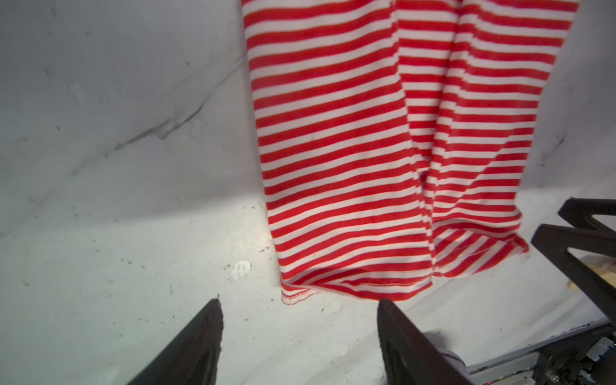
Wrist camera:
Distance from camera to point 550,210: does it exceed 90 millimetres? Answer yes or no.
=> yes
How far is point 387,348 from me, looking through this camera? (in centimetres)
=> 8.8 centimetres.
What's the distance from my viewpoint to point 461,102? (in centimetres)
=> It's 14.5 centimetres away.
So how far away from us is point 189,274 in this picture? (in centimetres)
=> That's 14.6 centimetres.
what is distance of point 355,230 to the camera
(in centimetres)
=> The camera is 14.9 centimetres from point 355,230.
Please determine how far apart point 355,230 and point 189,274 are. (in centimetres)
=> Best guess: 11.6 centimetres.
